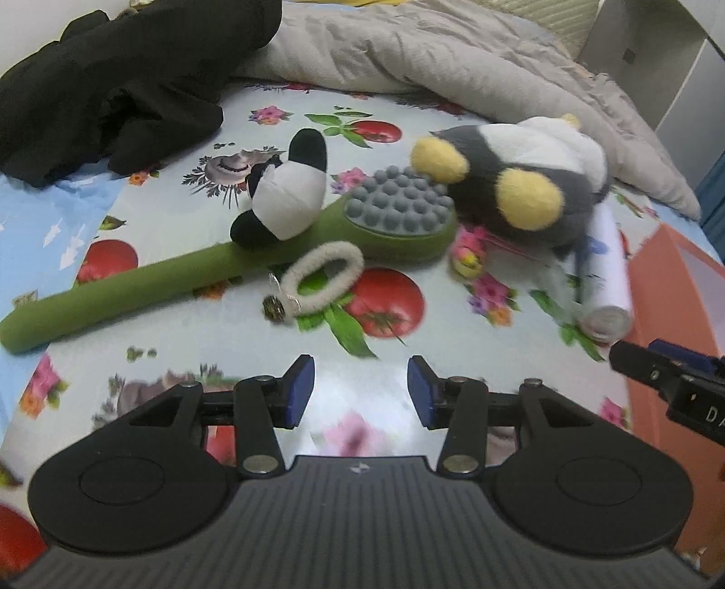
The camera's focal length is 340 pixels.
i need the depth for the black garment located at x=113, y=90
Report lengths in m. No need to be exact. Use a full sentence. The range from the camera to the black garment located at x=113, y=90 is 0.26 metres.
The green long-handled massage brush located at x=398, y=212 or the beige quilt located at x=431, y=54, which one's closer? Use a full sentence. Between the green long-handled massage brush located at x=398, y=212 and the beige quilt located at x=431, y=54, the nearer to the camera turns out to be the green long-handled massage brush.
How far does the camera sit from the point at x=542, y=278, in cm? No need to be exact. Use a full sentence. The point at x=542, y=278 appears at a camera distance of 33 centimetres.
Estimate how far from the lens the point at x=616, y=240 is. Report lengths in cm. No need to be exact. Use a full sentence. In camera coordinates, the point at x=616, y=240 has a depth of 32 centimetres.
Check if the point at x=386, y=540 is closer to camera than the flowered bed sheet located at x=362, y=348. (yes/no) Yes.
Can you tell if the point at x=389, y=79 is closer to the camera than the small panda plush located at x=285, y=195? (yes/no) No.
